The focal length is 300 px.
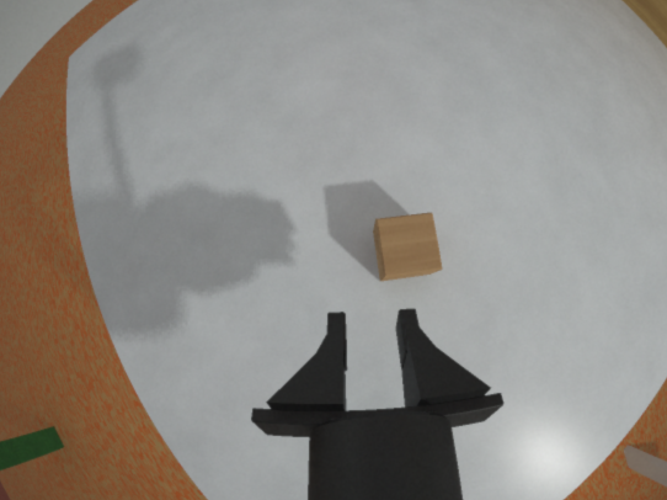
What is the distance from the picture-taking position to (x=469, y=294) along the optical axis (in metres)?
0.217

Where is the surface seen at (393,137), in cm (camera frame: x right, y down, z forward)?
(5.1, -9.7, 24.4)

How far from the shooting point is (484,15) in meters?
0.267

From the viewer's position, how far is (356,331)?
22.0cm

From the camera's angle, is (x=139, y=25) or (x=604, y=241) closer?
(x=604, y=241)

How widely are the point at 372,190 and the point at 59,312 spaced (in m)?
1.962

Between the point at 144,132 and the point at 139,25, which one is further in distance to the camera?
the point at 139,25

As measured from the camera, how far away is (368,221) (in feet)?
0.765

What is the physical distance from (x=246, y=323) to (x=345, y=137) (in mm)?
175

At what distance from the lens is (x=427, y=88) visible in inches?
9.87

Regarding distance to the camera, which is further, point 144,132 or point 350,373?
point 144,132

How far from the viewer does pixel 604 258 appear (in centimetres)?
20.8

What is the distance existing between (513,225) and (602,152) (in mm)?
168

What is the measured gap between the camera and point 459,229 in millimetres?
226

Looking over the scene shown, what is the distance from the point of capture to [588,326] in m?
0.200

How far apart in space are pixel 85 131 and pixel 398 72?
39.9 cm

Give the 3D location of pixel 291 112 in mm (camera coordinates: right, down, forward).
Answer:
(-40, -126, 256)

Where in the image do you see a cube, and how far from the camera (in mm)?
[406, 246], 189 mm
